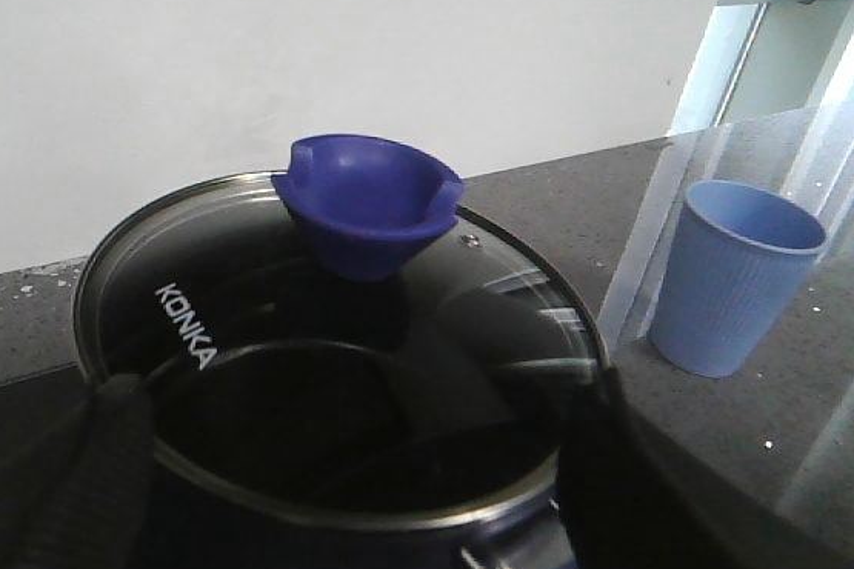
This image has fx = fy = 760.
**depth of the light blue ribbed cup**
0.421 m

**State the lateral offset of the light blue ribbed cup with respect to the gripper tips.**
0.216 m to the right

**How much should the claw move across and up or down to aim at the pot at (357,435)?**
0.000 m to the left, then 0.049 m down

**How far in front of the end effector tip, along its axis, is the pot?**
0.065 m

